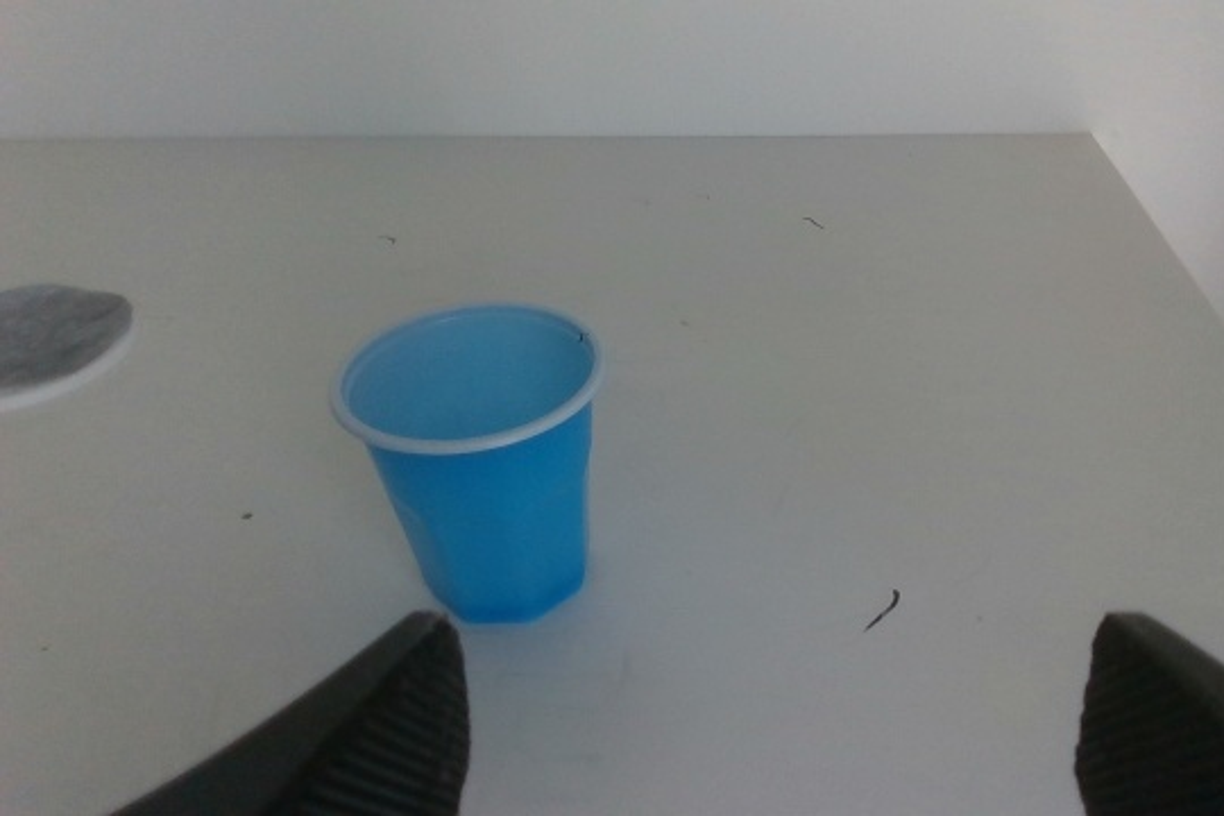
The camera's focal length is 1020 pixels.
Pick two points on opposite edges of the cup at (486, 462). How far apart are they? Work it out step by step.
Actual span: about 5.9 cm
Edges: (370, 452), (586, 471)
Apparent span = sqrt((586 - 370)^2 + (471 - 452)^2) = 217 px
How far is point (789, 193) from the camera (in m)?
0.566
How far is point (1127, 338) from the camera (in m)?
0.440
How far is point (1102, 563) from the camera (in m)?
0.330
